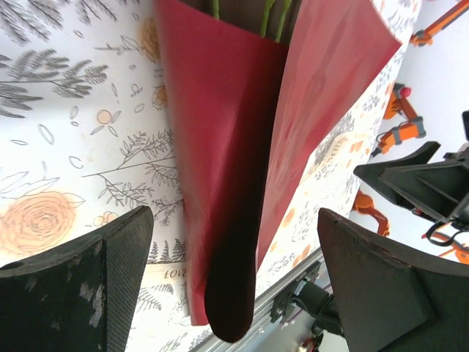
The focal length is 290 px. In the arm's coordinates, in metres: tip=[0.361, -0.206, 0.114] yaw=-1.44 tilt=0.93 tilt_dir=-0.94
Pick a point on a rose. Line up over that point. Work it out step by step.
Rose: at (37, 223)
Going straight down, the gripper lands at: (128, 160)
Offset right in the image ≈ -0.066 m
Offset up in the image ≈ -0.020 m
Image right, in the arm's axes = (cos(yaw), sin(yaw)) = (cos(-1.44), sin(-1.44)) = (0.130, -0.991)
Image up, in the arm's axes = (-sin(yaw), cos(yaw)) = (0.991, 0.130)
Move = offset right * image right + offset up * image up = -0.066 * (0.130, -0.991) + (-0.020) * (0.991, 0.130) = (-0.028, 0.063) m
Target = tip + move = (0.361, -0.206) + (-0.028, 0.063) = (0.333, -0.143) m
Length of the move = sqrt((-0.028)^2 + 0.063^2) = 0.069 m
Lined up to begin with (within 0.02 m)? 0.069 >= 0.02, so no
